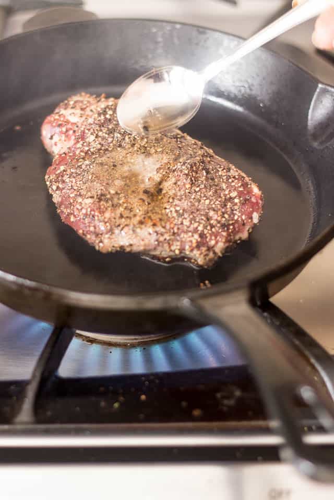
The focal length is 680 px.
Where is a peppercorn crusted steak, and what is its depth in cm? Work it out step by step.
Pixel: (144, 186)
Endpoints: (43, 140), (248, 233)
Size in pixels = √((248 - 43)² + (233 - 140)²) = 225 px
Real size ≈ 15.1 cm
Depth = focal length · real size / size in pixels = 680 · 15.1 / 225 = 45.6 cm
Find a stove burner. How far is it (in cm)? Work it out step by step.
Pixel: (126, 338)
Endpoints: (76, 336), (182, 333)
Size in pixels = √((182 - 76)² + (336 - 333)²) = 106 px
Real size ≈ 6.7 cm
Depth = focal length · real size / size in pixels = 680 · 6.7 / 106 = 43.0 cm
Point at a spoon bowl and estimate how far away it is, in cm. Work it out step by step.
Pixel: (160, 100)
Endpoints: (119, 121), (203, 79)
Size in pixels = √((203 - 119)² + (121 - 79)²) = 94 px
Real size ≈ 7.3 cm
Depth = focal length · real size / size in pixels = 680 · 7.3 / 94 = 52.8 cm
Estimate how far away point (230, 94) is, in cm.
57.6
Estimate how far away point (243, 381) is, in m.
0.404
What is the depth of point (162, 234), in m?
0.437
